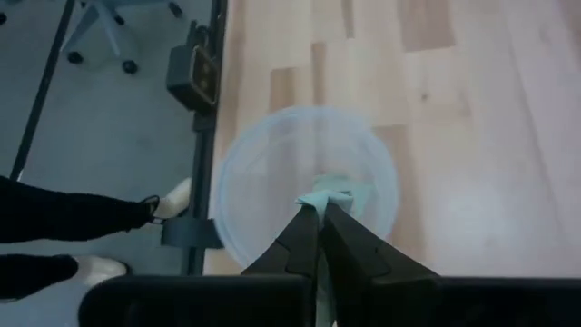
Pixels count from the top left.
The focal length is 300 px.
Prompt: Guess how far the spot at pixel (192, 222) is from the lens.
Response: roughly 26.2 cm

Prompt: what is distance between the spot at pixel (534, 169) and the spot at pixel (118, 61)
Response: roughly 177.9 cm

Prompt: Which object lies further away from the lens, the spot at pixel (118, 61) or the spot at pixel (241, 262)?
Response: the spot at pixel (118, 61)

